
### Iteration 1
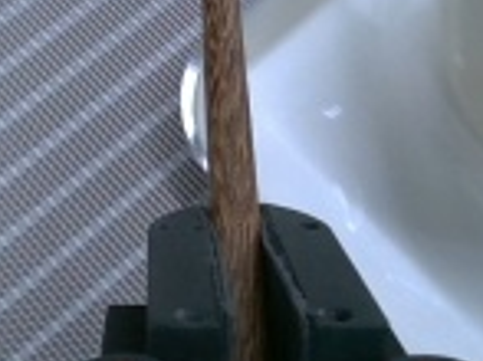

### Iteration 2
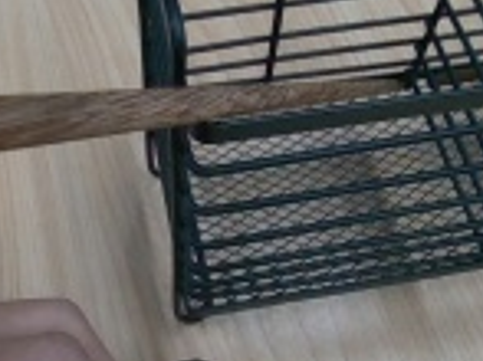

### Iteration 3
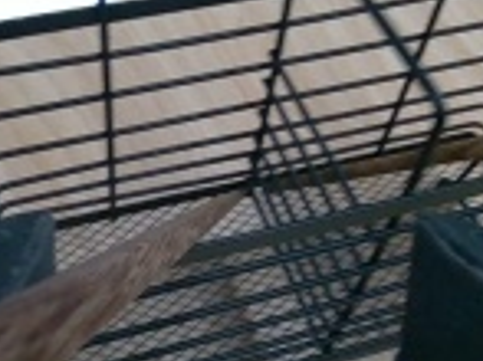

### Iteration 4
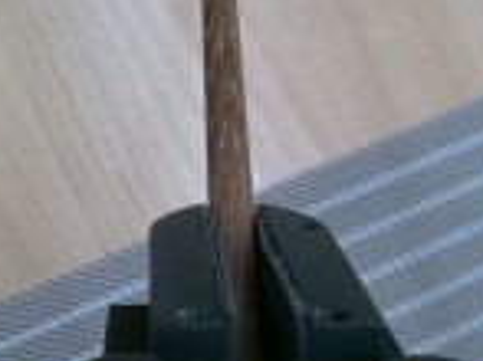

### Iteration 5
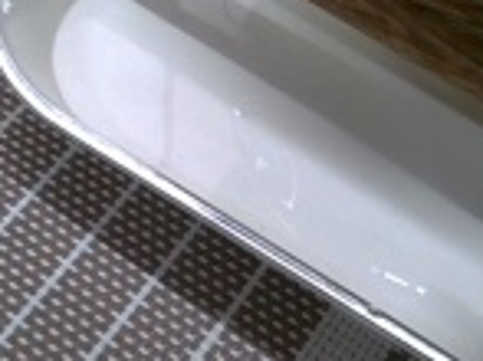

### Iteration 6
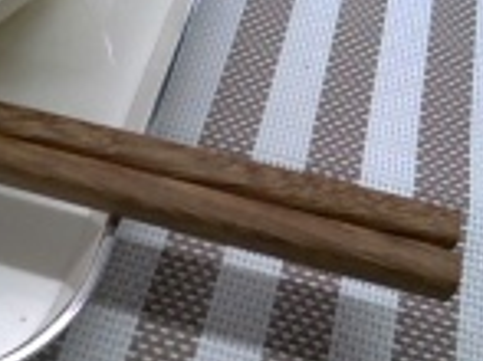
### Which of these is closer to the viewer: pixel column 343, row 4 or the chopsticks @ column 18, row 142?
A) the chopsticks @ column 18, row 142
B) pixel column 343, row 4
A

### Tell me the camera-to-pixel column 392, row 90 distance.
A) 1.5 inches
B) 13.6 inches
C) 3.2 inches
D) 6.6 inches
D

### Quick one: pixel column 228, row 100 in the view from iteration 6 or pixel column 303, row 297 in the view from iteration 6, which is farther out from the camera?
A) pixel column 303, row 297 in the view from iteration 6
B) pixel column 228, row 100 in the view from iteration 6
B

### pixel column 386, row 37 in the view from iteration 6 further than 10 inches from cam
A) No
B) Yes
A

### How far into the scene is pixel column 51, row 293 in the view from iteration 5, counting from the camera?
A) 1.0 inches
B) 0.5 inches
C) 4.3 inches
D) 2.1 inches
C

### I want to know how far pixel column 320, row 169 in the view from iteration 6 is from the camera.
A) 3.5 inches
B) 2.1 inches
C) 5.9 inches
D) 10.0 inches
C

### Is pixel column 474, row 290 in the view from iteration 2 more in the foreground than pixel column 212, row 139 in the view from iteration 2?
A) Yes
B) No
B

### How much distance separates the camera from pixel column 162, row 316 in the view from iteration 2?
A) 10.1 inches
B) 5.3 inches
A

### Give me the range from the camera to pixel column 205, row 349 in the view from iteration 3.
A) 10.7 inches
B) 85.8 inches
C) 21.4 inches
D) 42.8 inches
A

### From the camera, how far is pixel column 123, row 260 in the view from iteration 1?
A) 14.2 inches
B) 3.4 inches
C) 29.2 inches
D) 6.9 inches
D

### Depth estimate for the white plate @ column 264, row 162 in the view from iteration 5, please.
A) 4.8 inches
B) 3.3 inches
A

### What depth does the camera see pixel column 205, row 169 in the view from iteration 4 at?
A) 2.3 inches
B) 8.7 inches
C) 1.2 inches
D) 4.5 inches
B

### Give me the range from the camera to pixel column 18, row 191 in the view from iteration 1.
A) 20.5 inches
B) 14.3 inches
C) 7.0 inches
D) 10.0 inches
C

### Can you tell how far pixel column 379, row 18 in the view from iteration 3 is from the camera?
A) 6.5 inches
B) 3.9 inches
A

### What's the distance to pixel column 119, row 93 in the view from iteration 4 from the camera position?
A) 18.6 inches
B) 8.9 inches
B

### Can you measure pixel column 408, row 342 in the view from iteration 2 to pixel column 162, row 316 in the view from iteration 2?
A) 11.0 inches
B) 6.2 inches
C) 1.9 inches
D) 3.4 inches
D

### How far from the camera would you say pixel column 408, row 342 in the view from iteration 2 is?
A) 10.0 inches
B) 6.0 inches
A

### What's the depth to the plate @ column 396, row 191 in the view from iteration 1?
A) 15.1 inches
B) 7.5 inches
B

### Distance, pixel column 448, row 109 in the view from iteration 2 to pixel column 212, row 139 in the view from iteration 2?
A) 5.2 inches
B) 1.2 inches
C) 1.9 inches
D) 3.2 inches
C

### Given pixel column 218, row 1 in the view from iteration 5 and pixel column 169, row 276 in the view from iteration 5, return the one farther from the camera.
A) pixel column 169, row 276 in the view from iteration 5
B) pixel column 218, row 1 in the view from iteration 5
B

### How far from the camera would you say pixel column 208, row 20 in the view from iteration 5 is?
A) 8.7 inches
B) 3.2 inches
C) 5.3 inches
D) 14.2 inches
C

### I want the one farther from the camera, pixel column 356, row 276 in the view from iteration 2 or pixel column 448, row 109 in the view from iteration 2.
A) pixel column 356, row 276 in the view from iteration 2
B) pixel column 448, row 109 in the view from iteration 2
A

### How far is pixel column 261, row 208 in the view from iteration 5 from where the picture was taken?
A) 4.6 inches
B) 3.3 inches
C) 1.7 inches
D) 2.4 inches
A

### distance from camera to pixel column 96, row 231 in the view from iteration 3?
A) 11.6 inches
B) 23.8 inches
A

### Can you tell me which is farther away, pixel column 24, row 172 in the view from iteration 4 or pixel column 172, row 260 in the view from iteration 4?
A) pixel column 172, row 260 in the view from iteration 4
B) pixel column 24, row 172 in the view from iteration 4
B

